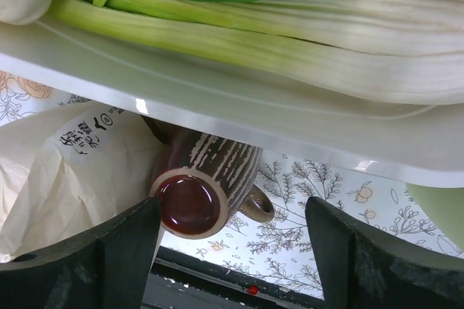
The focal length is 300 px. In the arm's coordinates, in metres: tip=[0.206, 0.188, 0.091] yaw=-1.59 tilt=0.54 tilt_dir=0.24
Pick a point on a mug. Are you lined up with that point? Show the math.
Mug: at (204, 188)
Where the gripper would land: (232, 203)
Gap right in the picture ≈ -0.012 m
Gap up in the picture ≈ 0.011 m
Picture right, in the arm's axes = (cos(yaw), sin(yaw)) = (cos(-1.59), sin(-1.59)) = (-0.019, -1.000)
Picture up, in the arm's axes = (-sin(yaw), cos(yaw)) = (1.000, -0.019)
Move = gap right · picture right + gap up · picture up = -0.012 · (-0.019, -1.000) + 0.011 · (1.000, -0.019) = (0.011, 0.012) m
Target = tip + move = (0.206, 0.188) + (0.011, 0.012) = (0.217, 0.200) m
Distance to move = √(0.011² + 0.012²) = 0.016 m
Lined up (within 0.02 m)? 0.016 < 0.02, so yes
